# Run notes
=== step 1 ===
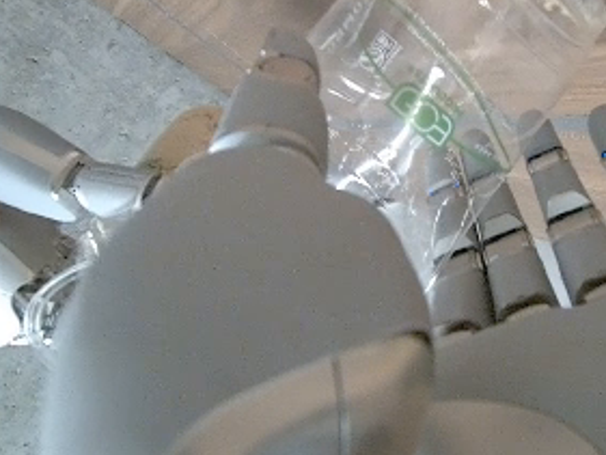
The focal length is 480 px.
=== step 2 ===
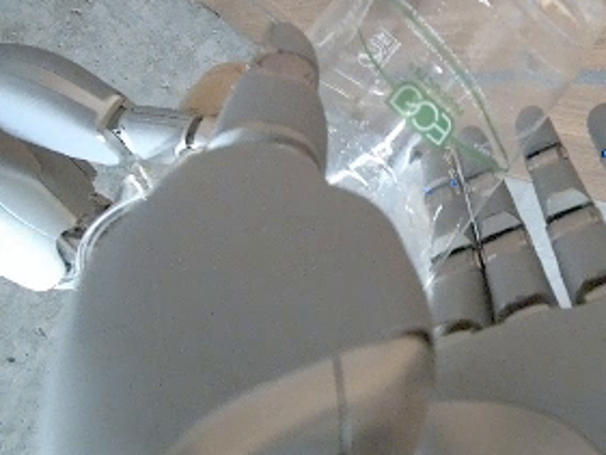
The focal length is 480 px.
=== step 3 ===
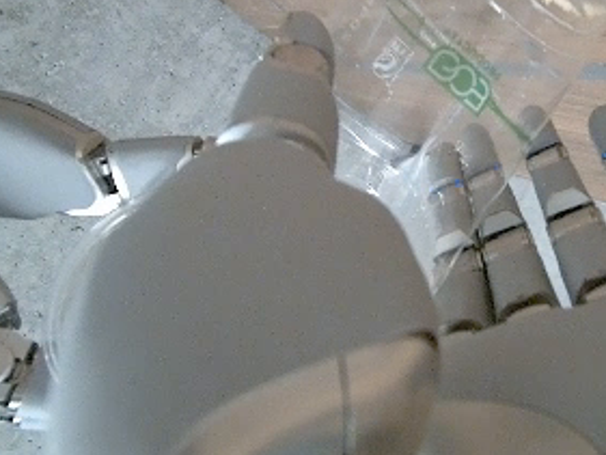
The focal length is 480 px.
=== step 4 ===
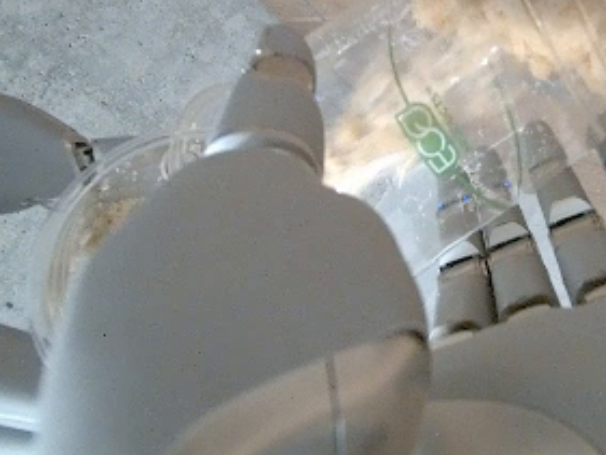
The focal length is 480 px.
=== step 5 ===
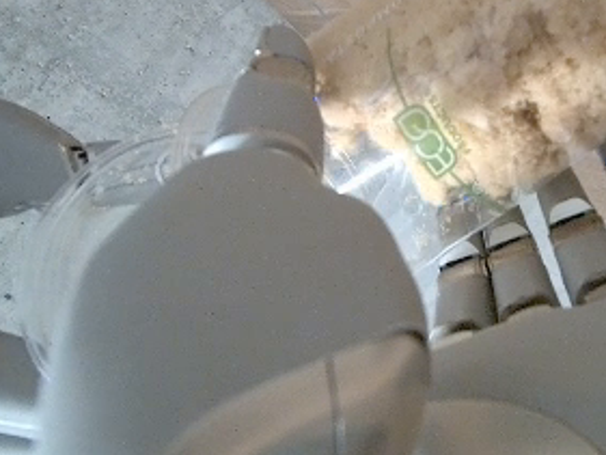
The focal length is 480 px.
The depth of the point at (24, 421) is 16.9 cm.
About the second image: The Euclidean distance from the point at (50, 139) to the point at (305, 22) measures 42.9 cm.
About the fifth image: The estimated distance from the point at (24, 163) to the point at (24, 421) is 8.2 cm.
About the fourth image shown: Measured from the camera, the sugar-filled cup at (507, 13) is 11.2 cm away.
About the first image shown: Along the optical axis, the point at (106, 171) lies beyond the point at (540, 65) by 11.0 cm.
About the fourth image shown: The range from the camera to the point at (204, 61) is 88.1 cm.
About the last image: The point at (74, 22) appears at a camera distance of 82.0 cm.
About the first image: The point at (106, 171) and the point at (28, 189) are 3.0 cm apart.
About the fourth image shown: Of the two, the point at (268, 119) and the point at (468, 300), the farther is the point at (468, 300).
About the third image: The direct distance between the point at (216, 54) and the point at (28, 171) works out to 73.2 cm.
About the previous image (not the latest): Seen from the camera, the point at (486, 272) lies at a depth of 12.0 cm.
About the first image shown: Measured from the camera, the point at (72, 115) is 86.5 cm away.
